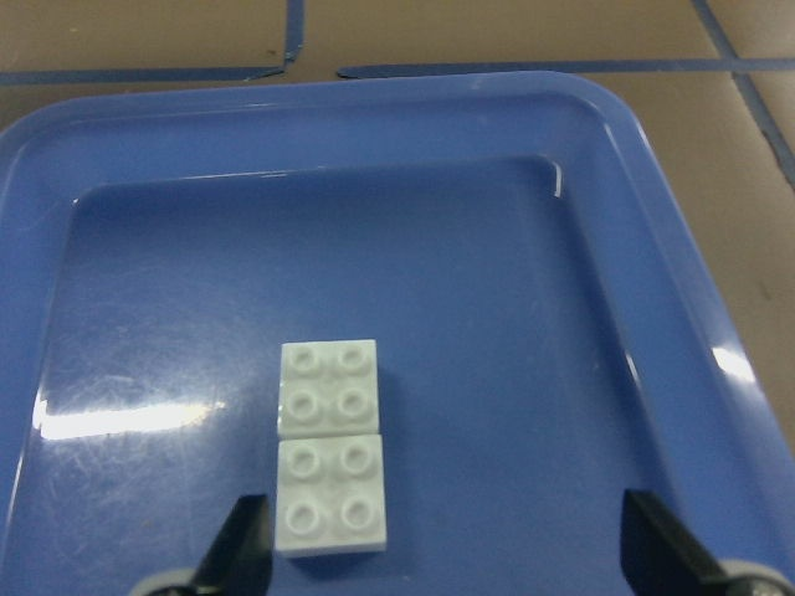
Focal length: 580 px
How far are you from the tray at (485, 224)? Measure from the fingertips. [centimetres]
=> 13.1
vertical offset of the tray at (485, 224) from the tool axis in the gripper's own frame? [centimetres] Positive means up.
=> 7.9
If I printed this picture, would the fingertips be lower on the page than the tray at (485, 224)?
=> yes
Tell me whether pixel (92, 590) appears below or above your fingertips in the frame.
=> below
